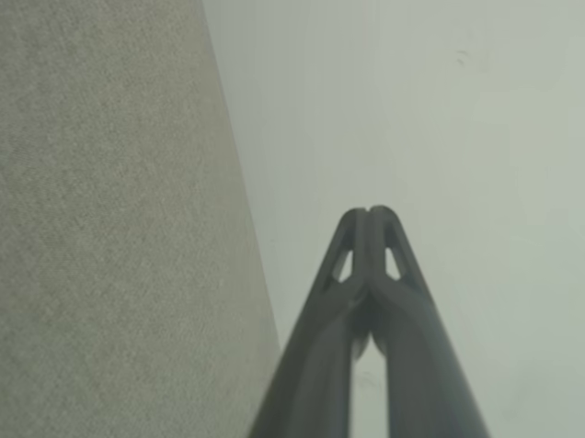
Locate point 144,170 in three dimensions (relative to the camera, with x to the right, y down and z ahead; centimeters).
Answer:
(-7.4, -2.6, 25.1)

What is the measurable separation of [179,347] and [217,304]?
55 mm

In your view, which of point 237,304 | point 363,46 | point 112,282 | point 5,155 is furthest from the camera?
point 363,46

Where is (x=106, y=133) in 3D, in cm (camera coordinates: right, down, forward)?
(-8.3, -3.9, 22.1)

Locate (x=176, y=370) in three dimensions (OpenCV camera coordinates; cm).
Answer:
(-6.7, 8.9, 29.0)

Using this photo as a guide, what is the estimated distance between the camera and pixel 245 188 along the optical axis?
411 mm

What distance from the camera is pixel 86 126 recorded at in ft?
0.685

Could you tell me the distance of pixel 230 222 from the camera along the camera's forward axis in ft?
1.215

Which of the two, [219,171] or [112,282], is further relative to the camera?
[219,171]

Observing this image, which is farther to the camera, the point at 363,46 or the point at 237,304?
the point at 363,46

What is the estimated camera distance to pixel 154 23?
255 millimetres

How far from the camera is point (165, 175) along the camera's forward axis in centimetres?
26.9

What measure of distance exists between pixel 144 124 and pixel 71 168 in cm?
5.8

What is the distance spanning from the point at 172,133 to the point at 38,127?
9.5 cm

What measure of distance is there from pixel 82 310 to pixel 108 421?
59 mm

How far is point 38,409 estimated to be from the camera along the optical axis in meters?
0.195

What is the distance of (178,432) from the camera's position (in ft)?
0.962

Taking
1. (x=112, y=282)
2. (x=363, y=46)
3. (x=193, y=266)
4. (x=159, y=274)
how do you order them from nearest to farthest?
(x=112, y=282) → (x=159, y=274) → (x=193, y=266) → (x=363, y=46)

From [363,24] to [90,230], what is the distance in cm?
38.4

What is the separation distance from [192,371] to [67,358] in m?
0.112

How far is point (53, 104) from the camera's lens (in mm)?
191

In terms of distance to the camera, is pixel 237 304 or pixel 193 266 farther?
pixel 237 304

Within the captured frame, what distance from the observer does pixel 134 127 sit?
0.240 m
